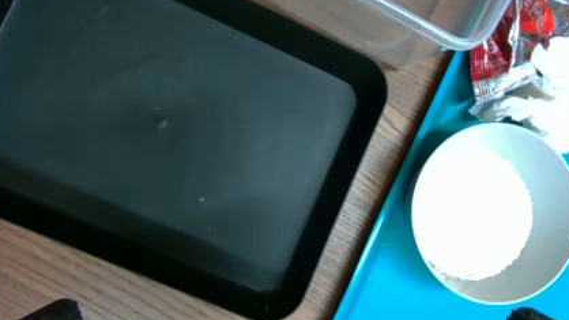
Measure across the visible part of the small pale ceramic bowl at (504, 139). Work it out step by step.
Real span ~ 11.9 cm
Opposite edges: (434, 275), (556, 154)
Span in the image = sqrt((556 - 434)**2 + (275 - 154)**2) = 172 px
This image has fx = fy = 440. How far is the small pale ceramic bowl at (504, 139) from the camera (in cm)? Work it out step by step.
Distance = focal length * real span / span in the image = 440 * 11.9 / 172 = 30.4 cm
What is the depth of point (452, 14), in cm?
29.7
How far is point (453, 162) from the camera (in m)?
0.328
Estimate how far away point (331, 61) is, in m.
0.316
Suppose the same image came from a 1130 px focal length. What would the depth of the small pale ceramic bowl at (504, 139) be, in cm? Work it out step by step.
Distance = focal length * real span / span in the image = 1130 * 11.9 / 172 = 78.2 cm
